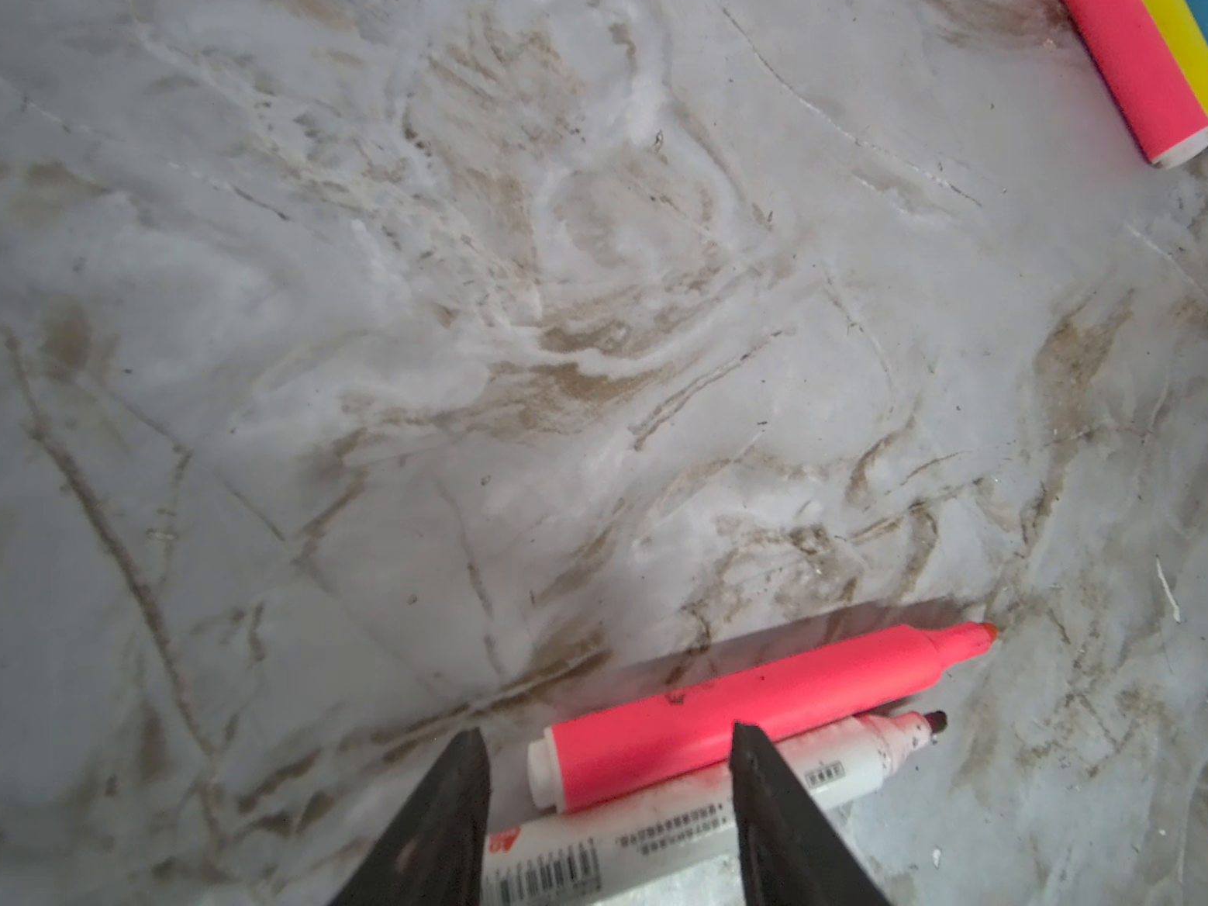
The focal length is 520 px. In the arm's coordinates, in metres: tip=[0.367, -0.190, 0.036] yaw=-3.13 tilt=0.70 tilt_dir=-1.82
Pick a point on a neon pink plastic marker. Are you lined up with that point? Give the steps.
Neon pink plastic marker: at (620, 748)
Spot straight below the gripper: (593, 743)
Error right in the picture ≈ 0.006 m
Error up in the picture ≈ -0.002 m
Picture right, in the arm's axes = (cos(yaw), sin(yaw)) = (cos(-3.13), sin(-3.13)) = (-1.000, -0.012)
Picture up, in the arm's axes = (-sin(yaw), cos(yaw)) = (0.012, -1.000)
Move = error right · picture right + error up · picture up = 0.006 · (-1.000, -0.012) + (-0.002) · (0.012, -1.000) = (-0.006, 0.002) m
New position = tip + move = (0.367, -0.190) + (-0.006, 0.002) = (0.361, -0.188) m
Distance to move = √((-0.006)² + 0.002²) = 0.006 m
Lined up (within 0.02 m)? 0.006 < 0.02, so yes
